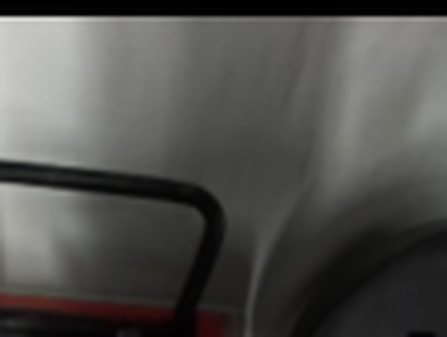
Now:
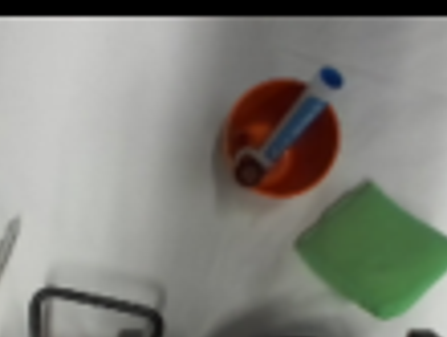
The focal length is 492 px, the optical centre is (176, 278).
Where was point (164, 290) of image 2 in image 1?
[205, 146]
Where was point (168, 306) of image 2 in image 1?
[215, 177]
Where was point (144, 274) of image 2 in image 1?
[163, 116]
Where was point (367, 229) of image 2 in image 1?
out of view
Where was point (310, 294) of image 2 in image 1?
out of view
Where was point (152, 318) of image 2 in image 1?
[188, 203]
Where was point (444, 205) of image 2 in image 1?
out of view
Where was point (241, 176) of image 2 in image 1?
out of view
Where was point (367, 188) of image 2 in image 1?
out of view
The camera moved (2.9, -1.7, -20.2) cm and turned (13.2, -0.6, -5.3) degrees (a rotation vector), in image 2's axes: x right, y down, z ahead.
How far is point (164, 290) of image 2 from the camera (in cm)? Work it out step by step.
Same point in image 1: (205, 146)
Lens distortion: small
Corrected for the turn = (205, 146) rotated by (-13.2, 0.6, 5.3) degrees = (216, 266)
Shift in x = 216 - 164 = 52 px
Pixels from centre = 216 - 176 = 40 px
Depth = (focal length * move right - pixels from centre * move ahead) / shift = (492 * 2.9 - 40 * (-20.2)) / 52 = (1426.8 - (-808)) / 52 = 2234.8 / 52 = 43.0 cm
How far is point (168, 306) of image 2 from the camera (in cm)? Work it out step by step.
Same point in image 1: (215, 177)
Lens distortion: small
Corrected for the turn = (215, 177) rotated by (-13.2, 0.6, 5.3) degrees = (223, 296)
Shift in x = 223 - 168 = 55 px
Pixels from centre = 223 - 176 = 47 px
Depth = (focal length * move right - pixels from centre * move ahead) / shift = (492 * 2.9 - 47 * (-20.2)) / 55 = (1426.8 - (-949.4)) / 55 = 2376.2 / 55 = 43.2 cm
